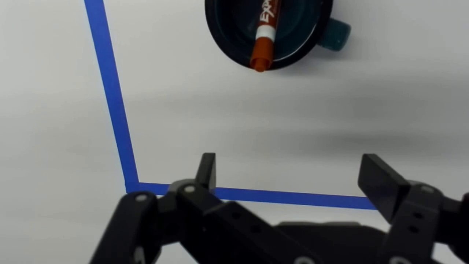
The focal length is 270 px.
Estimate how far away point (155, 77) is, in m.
0.349
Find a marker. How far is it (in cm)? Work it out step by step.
Pixel: (262, 51)
Endpoints: (256, 33), (274, 37)
Span in the image = sqrt((274 - 256)^2 + (37 - 33)^2) = 18 px
Physical span ≈ 1.6 cm
Distance from the camera = focal length * physical span / span in the image = 270 * 1.6 / 18 = 24.0 cm
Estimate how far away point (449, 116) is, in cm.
33.2
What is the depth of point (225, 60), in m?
0.329
